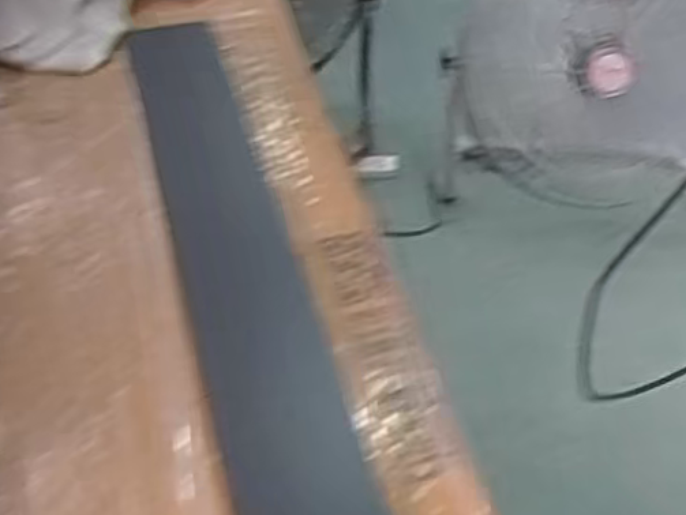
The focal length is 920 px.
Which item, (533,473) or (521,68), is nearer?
(533,473)

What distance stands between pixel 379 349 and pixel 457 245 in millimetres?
1112

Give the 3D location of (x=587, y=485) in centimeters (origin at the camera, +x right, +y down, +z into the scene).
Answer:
(34.0, 31.8, 126.0)

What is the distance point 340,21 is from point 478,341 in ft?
2.279

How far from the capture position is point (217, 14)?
2.182ft

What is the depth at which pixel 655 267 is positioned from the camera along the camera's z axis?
5.253ft

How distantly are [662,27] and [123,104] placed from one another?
1.200 metres

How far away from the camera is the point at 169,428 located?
1.369 feet

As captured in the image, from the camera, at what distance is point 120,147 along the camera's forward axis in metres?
0.557

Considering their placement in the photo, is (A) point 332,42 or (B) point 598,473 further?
(A) point 332,42

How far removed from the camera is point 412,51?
2060 mm

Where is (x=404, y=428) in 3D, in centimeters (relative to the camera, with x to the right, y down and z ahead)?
(2.8, 7.7, 41.7)

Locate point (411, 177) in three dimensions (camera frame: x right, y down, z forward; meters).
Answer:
(0.124, -0.144, 1.654)

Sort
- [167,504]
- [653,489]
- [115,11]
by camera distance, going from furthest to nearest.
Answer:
[653,489], [115,11], [167,504]

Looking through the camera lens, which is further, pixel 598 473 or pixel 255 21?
pixel 598 473

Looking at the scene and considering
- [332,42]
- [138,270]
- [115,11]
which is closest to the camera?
[138,270]

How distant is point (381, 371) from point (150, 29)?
1.052ft

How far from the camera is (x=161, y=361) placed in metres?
0.442

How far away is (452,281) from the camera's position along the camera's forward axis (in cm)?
147.0

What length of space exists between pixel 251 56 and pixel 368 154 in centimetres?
104.5

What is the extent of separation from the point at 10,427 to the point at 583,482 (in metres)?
0.996

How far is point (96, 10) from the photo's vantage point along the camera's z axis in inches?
25.31

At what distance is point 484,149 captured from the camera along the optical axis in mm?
1720
